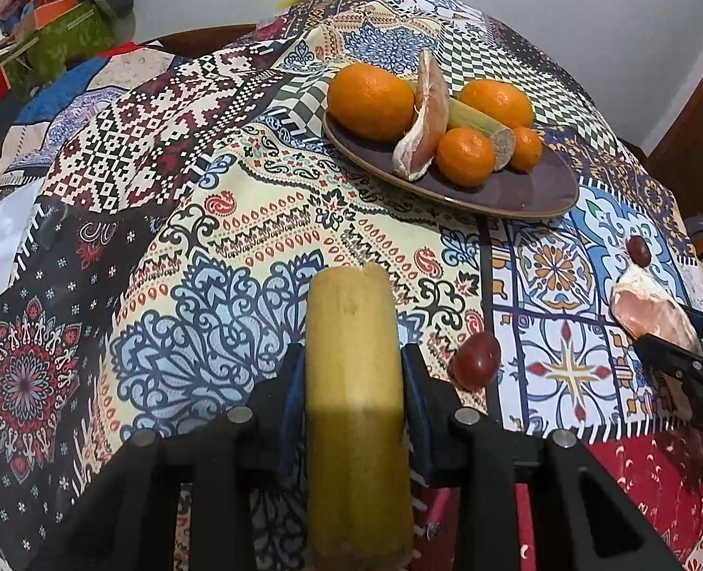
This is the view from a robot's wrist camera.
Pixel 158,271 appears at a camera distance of 121mm.
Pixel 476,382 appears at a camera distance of 124mm.
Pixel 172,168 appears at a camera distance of 171mm.
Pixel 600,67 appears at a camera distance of 1043mm.
